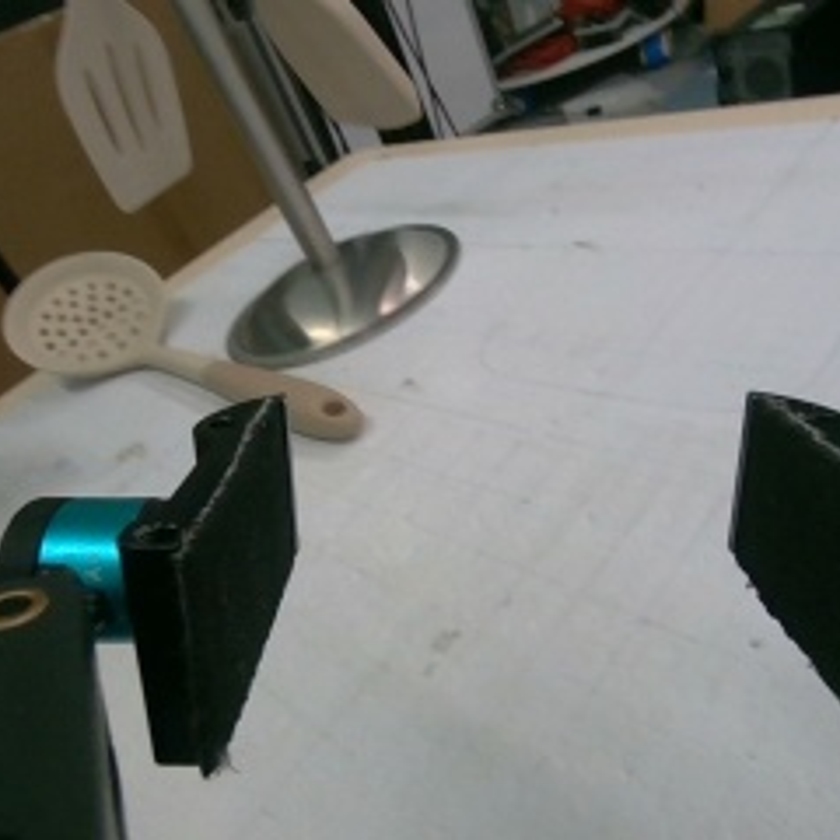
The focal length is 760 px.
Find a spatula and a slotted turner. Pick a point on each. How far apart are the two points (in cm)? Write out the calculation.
Spatula: pixel (113, 71), depth ≈ 38.6 cm
Slotted turner: pixel (85, 309), depth ≈ 50.7 cm
Gap in the image plane ≈ 12.6 cm
Depth gap = 50.7 − 38.6 = 12.1 cm
Straight-line distance = √(gap in the image plane² + depth gap²) = √(12.6² + 12.1²) = 17.5 cm
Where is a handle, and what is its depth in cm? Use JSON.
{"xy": [327, 418], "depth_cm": 31.3}
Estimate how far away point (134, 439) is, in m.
0.40
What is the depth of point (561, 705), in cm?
18.9
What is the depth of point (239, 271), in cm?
55.3
